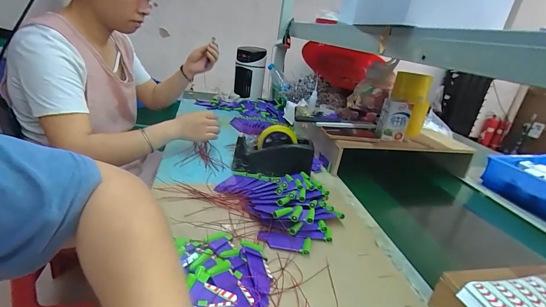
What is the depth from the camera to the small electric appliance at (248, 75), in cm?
121.6
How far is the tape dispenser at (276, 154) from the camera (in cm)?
66.0
